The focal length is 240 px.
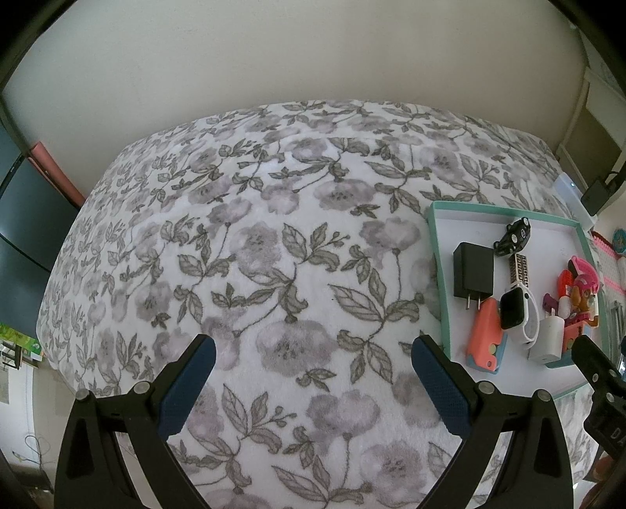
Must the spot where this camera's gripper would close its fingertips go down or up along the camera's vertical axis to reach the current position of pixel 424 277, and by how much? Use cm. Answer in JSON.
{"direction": "up", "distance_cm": 2.7}

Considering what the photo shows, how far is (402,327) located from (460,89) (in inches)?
20.59

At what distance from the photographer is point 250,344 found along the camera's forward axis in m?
0.233

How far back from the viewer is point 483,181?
27.8 cm

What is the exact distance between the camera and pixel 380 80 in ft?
1.258

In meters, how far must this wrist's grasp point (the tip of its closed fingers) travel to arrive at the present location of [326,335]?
0.102

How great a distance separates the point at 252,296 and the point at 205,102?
56.4 cm

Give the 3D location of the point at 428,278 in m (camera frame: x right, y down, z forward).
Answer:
(0.123, 0.010, 0.233)

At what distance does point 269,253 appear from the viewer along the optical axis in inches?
10.90

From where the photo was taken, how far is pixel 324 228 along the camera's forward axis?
279mm

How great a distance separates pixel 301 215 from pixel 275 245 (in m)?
0.050

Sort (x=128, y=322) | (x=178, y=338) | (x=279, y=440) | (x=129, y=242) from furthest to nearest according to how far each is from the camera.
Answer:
(x=129, y=242), (x=128, y=322), (x=178, y=338), (x=279, y=440)

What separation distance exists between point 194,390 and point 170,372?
15 mm

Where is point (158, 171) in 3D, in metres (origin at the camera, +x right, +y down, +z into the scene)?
(-0.340, -0.216, 0.420)

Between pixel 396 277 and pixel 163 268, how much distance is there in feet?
0.997

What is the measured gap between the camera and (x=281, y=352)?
8.88 inches

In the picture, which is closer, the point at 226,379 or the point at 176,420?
the point at 176,420

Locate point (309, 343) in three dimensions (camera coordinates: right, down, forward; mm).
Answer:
(-2, 72, 225)

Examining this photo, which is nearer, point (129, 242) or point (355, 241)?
point (355, 241)

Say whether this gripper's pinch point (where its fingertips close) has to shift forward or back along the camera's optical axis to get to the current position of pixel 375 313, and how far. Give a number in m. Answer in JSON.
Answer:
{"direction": "forward", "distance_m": 0.098}

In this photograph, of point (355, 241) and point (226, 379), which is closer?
point (226, 379)

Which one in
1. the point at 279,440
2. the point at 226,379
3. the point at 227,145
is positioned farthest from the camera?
the point at 227,145

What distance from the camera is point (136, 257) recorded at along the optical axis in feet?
1.037

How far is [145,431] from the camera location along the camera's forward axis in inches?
1.78

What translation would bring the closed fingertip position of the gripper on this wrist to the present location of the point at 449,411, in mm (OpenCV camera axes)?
(52, 19, -63)

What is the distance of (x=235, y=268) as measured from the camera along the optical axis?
27.6cm

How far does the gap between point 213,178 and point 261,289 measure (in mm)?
229
